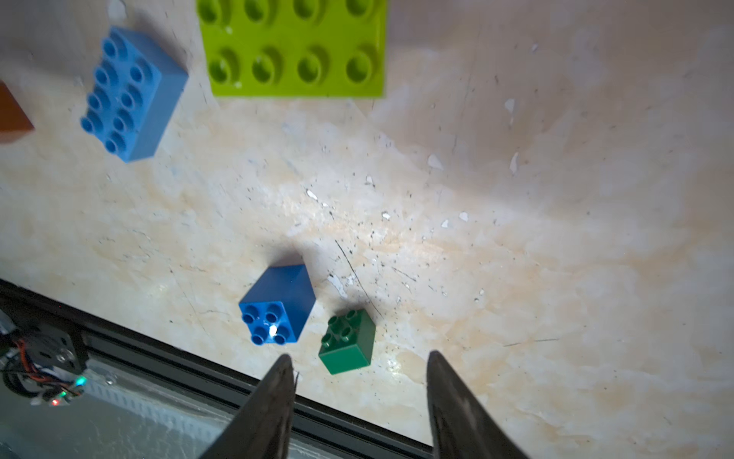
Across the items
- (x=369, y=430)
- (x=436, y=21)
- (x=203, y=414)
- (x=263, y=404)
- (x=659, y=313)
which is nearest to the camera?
(x=263, y=404)

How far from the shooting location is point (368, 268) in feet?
0.593

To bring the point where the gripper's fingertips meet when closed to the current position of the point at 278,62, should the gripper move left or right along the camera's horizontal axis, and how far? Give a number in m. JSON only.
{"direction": "left", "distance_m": 0.028}

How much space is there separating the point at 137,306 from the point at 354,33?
296mm

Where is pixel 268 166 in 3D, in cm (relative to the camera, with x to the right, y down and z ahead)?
(-5.8, -3.3, 16.6)

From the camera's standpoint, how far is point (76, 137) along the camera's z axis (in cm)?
18.5

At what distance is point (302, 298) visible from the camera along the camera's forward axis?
178 mm

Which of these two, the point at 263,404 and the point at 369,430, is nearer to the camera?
the point at 263,404

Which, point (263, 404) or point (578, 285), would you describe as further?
point (578, 285)

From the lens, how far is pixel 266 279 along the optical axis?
0.592 feet

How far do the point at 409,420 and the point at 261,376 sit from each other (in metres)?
0.144

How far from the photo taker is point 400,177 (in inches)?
6.04

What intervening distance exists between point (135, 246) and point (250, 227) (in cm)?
11.3

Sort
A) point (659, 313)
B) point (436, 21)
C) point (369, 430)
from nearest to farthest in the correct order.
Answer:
point (436, 21) < point (659, 313) < point (369, 430)

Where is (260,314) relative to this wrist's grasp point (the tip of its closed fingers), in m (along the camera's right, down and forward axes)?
(-0.062, 0.003, 0.066)

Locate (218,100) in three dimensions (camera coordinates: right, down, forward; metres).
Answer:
(-0.085, -0.068, 0.155)

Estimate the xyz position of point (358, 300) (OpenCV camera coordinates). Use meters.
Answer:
(0.000, 0.054, 0.192)

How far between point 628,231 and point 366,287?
0.511 feet

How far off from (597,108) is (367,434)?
0.961ft

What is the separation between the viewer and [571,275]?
15.6cm

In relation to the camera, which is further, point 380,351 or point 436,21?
point 380,351

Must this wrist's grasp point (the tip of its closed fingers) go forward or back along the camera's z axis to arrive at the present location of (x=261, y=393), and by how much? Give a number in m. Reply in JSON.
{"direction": "back", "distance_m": 0.021}

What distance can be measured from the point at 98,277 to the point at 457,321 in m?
0.318

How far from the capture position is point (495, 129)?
5.32 inches

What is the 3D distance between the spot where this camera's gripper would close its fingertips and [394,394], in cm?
15.9

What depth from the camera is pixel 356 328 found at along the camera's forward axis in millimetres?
178

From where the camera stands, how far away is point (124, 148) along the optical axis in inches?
6.13
